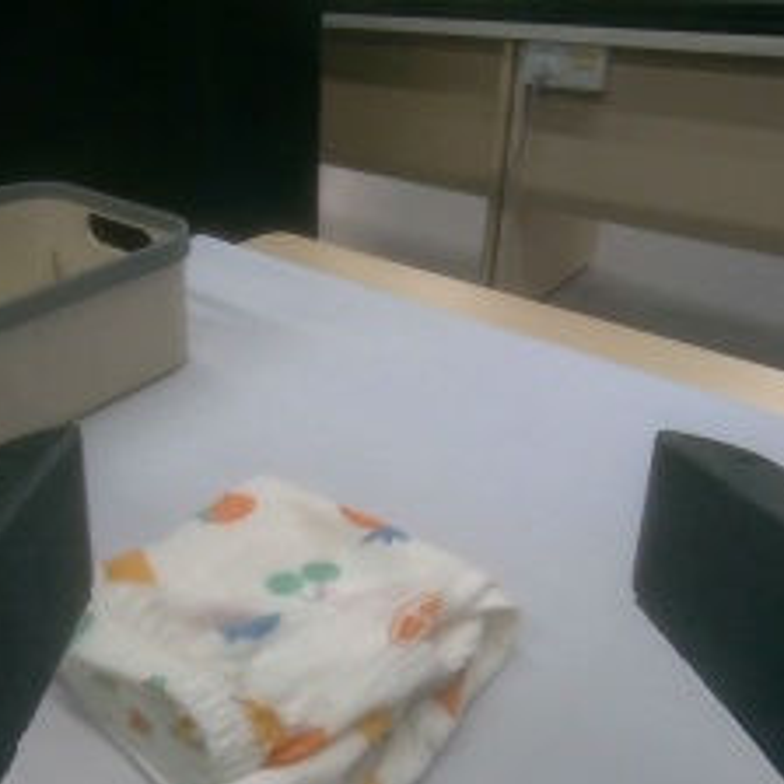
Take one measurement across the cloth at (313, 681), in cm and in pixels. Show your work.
Actual span ≈ 14.4 cm
Edges: (132, 553), (429, 763)
Span in the image = √((429 - 132)² + (763 - 553)²) = 364 px
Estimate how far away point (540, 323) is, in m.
0.58
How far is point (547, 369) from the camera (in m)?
0.48
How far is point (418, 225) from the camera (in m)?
2.67
